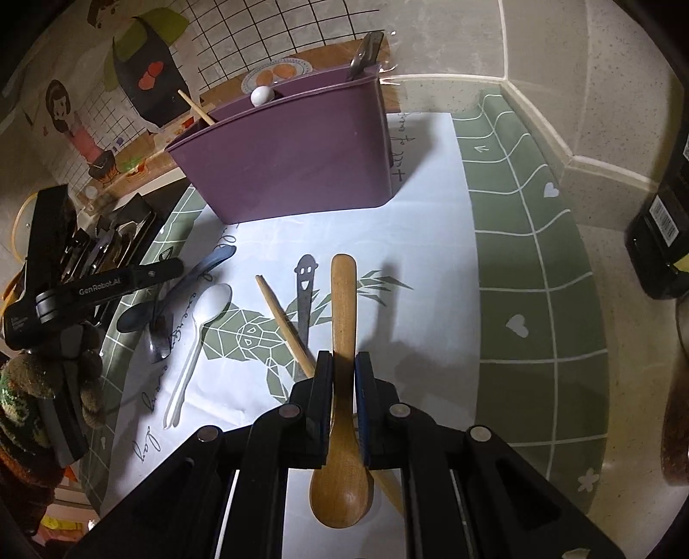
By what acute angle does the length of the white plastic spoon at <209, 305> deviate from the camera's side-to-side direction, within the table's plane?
around 76°
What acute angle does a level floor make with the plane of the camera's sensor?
around 35°
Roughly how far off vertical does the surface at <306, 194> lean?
around 1°
